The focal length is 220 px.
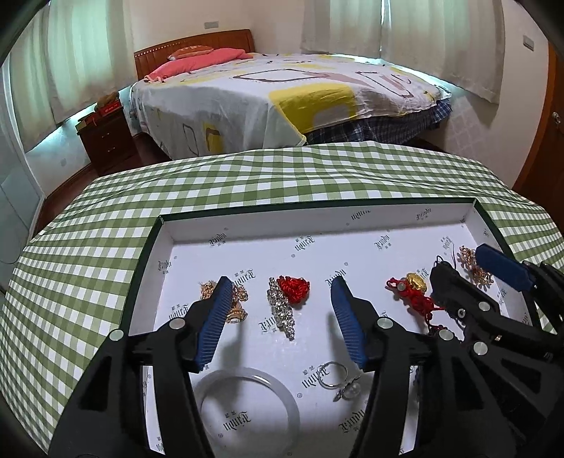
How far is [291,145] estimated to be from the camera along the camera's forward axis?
340mm

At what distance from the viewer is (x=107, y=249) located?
0.621 feet

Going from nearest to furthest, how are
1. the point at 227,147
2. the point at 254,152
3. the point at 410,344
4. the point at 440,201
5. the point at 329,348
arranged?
the point at 410,344, the point at 329,348, the point at 440,201, the point at 254,152, the point at 227,147

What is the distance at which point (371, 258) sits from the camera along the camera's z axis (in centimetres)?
16.9

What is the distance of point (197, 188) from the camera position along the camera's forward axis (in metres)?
0.25

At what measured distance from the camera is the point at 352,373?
110mm

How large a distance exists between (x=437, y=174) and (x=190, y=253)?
1.246 ft

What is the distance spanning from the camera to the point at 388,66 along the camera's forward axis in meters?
1.02

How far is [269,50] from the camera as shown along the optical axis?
5.842ft

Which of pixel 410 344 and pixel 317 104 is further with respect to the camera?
pixel 317 104

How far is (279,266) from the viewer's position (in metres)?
0.17

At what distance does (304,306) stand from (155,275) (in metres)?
0.12

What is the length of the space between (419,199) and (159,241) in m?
0.23

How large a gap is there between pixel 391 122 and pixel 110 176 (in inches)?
30.59

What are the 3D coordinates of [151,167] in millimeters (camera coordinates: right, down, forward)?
(-249, -114, 350)

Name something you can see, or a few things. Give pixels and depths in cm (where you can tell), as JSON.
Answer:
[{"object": "green-and-white checked cloth", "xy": [246, 183], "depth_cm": 24.3}, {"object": "translucent white bangle", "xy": [248, 404]}, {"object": "small pearl", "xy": [351, 390], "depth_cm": 9.8}]

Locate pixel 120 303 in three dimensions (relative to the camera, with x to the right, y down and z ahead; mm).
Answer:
(-145, 69, 146)

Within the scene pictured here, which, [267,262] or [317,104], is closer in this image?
[267,262]
